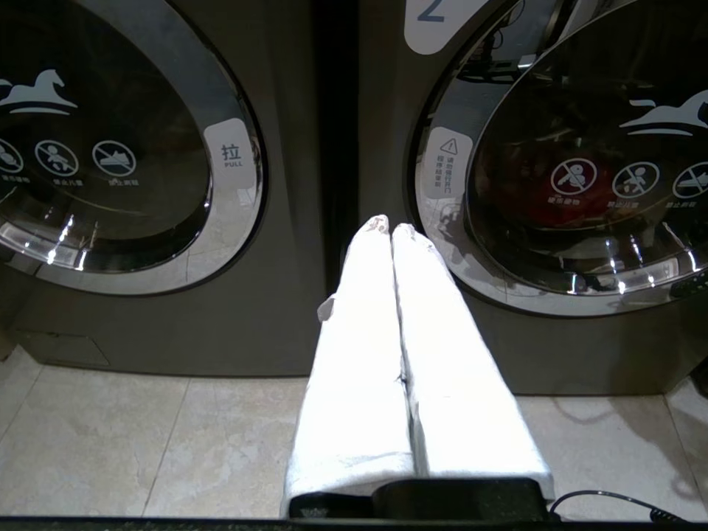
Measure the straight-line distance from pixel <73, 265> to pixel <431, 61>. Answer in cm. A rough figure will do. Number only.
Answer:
62
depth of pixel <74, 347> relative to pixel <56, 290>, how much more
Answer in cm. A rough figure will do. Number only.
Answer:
15
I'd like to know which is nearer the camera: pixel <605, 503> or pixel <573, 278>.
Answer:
pixel <573, 278>
